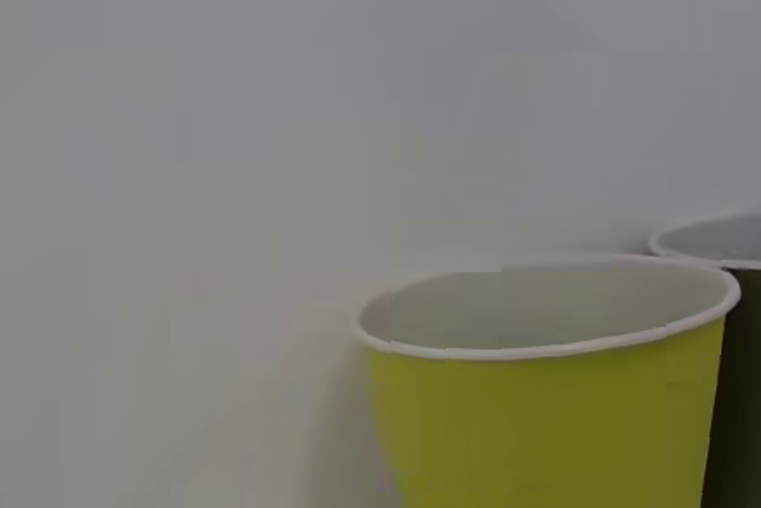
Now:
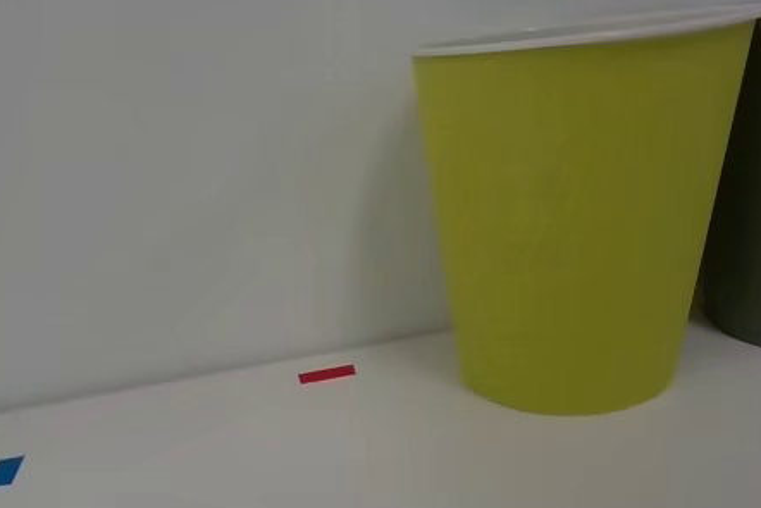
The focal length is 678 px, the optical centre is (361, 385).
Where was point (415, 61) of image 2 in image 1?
[362, 351]
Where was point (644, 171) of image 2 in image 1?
[629, 474]
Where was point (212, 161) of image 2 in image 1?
[138, 435]
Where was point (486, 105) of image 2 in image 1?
[448, 414]
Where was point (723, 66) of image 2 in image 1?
[699, 361]
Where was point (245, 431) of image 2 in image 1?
out of view
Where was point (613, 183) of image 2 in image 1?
[597, 488]
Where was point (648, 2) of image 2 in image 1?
[587, 240]
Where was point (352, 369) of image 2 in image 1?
out of view
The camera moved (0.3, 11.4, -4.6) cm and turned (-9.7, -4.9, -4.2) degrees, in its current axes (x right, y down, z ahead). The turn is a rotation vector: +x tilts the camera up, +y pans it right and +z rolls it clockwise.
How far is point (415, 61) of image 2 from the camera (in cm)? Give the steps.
Same point in image 1: (362, 351)
Lens distortion: small
Without the rotation = (362, 351) rotated by (9.7, 4.9, 4.2) degrees = (428, 236)
Shift in y = 236 - 61 = 175 px
Pixels from centre = 236 - 385 = -149 px
Depth = (focal length × move down - pixels from centre × move ahead) / shift = (678 × 11.4 - (-149) × (-4.6)) / 175 = (7729.2 - 685.4) / 175 = 7043.8 / 175 = 40.3 cm
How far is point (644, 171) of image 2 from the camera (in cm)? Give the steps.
Same point in image 1: (629, 474)
Lens distortion: small
Without the rotation = (629, 474) rotated by (9.7, 4.9, 4.2) degrees = (692, 382)
Shift in y = 382 - 171 = 211 px
Pixels from centre = 382 - 385 = -3 px
Depth = (focal length × move down - pixels from centre × move ahead) / shift = (678 × 11.4 - (-3) × (-4.6)) / 211 = (7729.2 - 13.8) / 211 = 7715.4 / 211 = 36.6 cm
